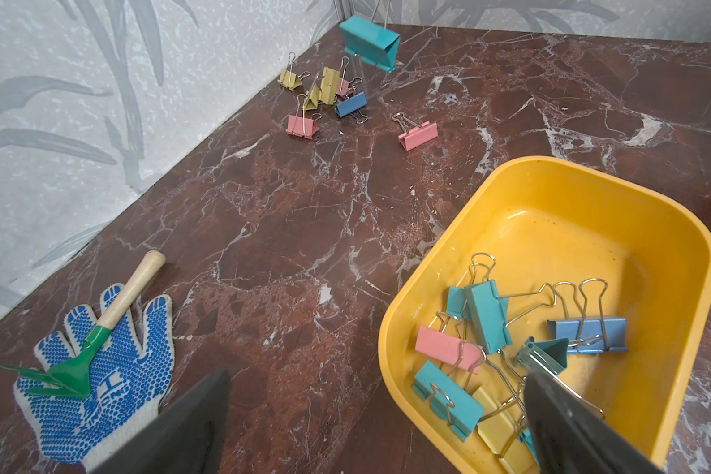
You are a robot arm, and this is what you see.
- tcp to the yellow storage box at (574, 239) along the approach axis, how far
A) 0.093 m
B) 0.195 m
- B)
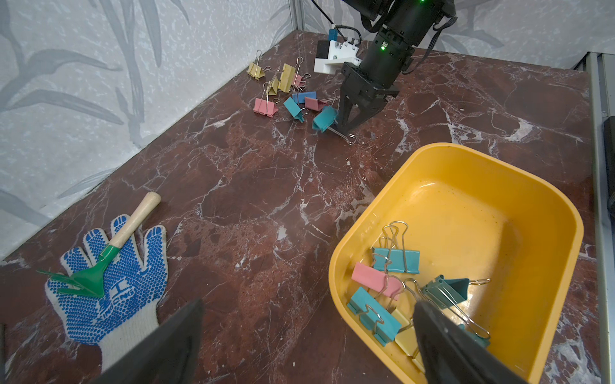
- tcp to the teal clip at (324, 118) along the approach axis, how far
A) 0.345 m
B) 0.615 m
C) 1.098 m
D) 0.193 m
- A)
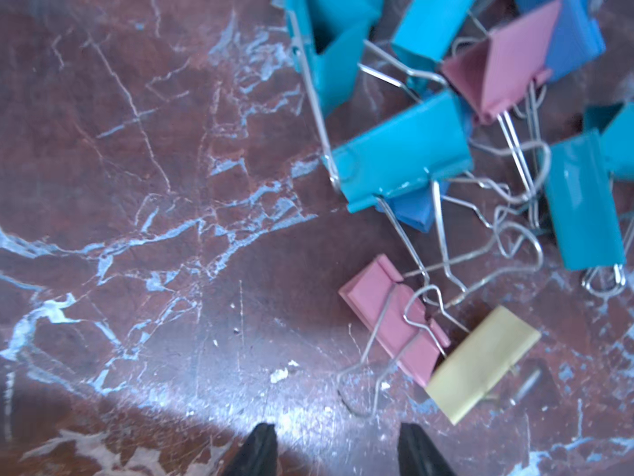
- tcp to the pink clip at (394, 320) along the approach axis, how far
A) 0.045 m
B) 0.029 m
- A)
